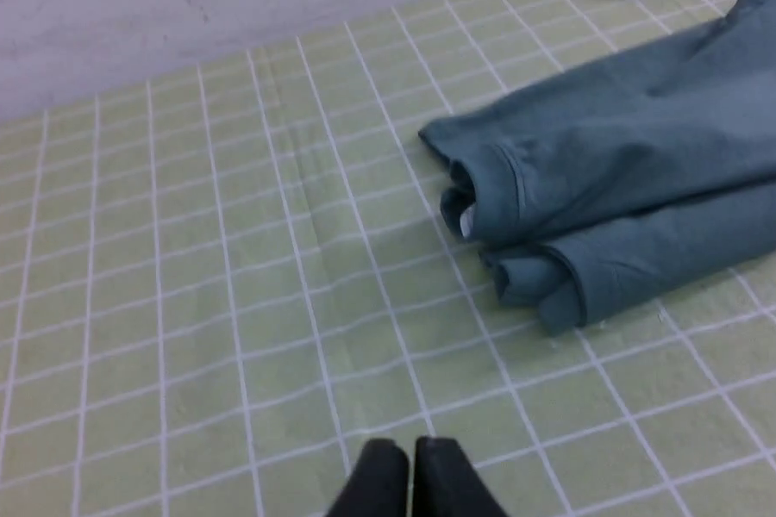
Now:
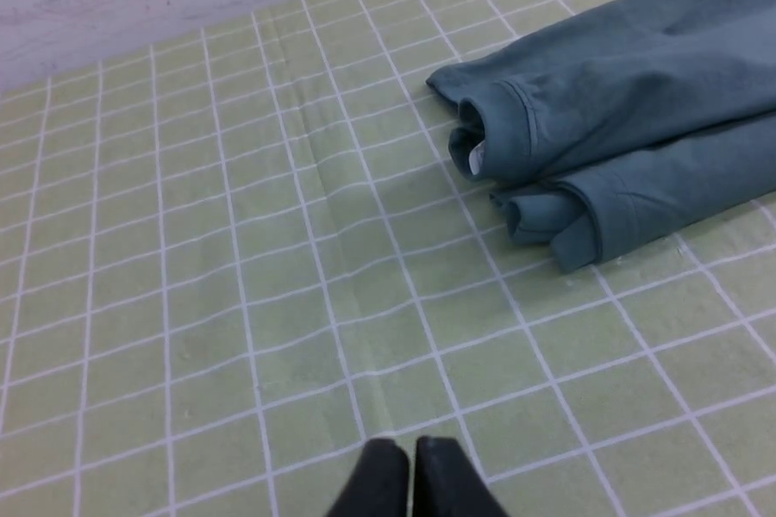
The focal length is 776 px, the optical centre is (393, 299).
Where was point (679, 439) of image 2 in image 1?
[659, 507]
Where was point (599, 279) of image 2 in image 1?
[583, 343]
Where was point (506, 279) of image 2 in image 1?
[494, 339]
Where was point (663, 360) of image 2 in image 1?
[643, 427]
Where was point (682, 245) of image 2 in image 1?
[662, 311]
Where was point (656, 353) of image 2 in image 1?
[637, 420]
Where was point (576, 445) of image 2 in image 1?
[560, 511]
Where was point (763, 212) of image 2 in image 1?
[739, 281]
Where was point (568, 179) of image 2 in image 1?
[554, 244]
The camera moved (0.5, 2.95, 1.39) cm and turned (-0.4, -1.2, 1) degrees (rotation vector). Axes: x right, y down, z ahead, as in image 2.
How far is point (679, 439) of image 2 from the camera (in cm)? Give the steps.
Same point in image 1: (659, 507)
Lens distortion: small
With the camera's turn undone = (659, 507) rotated by (0.4, 1.2, -1) degrees = (680, 498)
Disparity in y = 498 - 439 = 59 px
Pixels from centre = 498 - 299 = 199 px
Depth = (focal length × move down - pixels from centre × move ahead) / disparity = (776 × 2.95 - 199 × 1.39) / 59 = (2289.2 - 276.61) / 59 = 2012.59 / 59 = 34.1 cm
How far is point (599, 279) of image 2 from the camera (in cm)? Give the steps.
Same point in image 1: (583, 343)
Lens distortion: small
With the camera's turn undone = (583, 343) rotated by (0.4, 1.2, -1) degrees = (601, 334)
Disparity in y = 334 - 279 = 55 px
Pixels from centre = 334 - 299 = 35 px
Depth = (focal length × move down - pixels from centre × move ahead) / disparity = (776 × 2.95 - 35 × 1.39) / 55 = (2289.2 - 48.65) / 55 = 2240.55 / 55 = 40.7 cm
